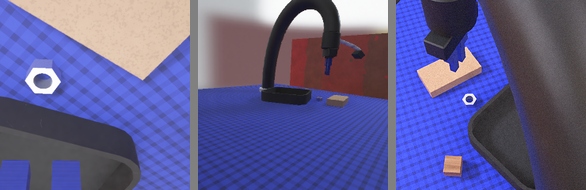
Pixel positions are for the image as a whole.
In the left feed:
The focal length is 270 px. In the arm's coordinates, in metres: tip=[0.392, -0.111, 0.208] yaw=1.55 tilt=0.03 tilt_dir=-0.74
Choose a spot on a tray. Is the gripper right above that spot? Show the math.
Tray: at (44, 127)
Going straight down, the gripper lands at: (52, 49)
Error right in the picture: about -0.008 m
Error up in the picture: about -0.063 m
Picture right, in the arm's axes = (cos(yaw), sin(yaw)) = (cos(1.55), sin(1.55)) = (0.021, 1.000)
Picture up, in the arm's axes = (-sin(yaw), cos(yaw)) = (-1.000, 0.021)
Move = error right * picture right + error up * picture up = -0.008 * (0.021, 1.000) + (-0.063) * (-1.000, 0.021) = (0.063, -0.009) m
Target = tip + move = (0.392, -0.111) + (0.063, -0.009) = (0.455, -0.120) m
Length of the move = sqrt(0.063^2 + (-0.009)^2) = 0.064 m
Lined up (within 0.02 m)? 0.064 >= 0.02, so no
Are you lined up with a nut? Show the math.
Nut: at (43, 83)
Going straight down, the gripper lands at: (52, 49)
Error right in the picture: about -0.008 m
Error up in the picture: about -0.030 m
Picture right, in the arm's axes = (cos(yaw), sin(yaw)) = (cos(1.55), sin(1.55)) = (0.021, 1.000)
Picture up, in the arm's axes = (-sin(yaw), cos(yaw)) = (-1.000, 0.021)
Move = error right * picture right + error up * picture up = -0.008 * (0.021, 1.000) + (-0.030) * (-1.000, 0.021) = (0.030, -0.009) m
Target = tip + move = (0.392, -0.111) + (0.030, -0.009) = (0.422, -0.120) m
Length of the move = sqrt(0.030^2 + (-0.009)^2) = 0.031 m
Lined up (within 0.02 m)? 0.031 >= 0.02, so no
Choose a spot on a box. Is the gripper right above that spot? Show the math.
Box: at (115, 15)
Going straight down, the gripper lands at: (52, 49)
Error right in the picture: about 0.042 m
Error up in the picture: about 0.039 m
Picture right, in the arm's axes = (cos(yaw), sin(yaw)) = (cos(1.55), sin(1.55)) = (0.021, 1.000)
Picture up, in the arm's axes = (-sin(yaw), cos(yaw)) = (-1.000, 0.021)
Move = error right * picture right + error up * picture up = 0.042 * (0.021, 1.000) + 0.039 * (-1.000, 0.021) = (-0.038, 0.043) m
Target = tip + move = (0.392, -0.111) + (-0.038, 0.043) = (0.354, -0.068) m
Length of the move = sqrt((-0.038)^2 + 0.043^2) = 0.057 m
Lined up (within 0.02 m)? 0.057 >= 0.02, so no
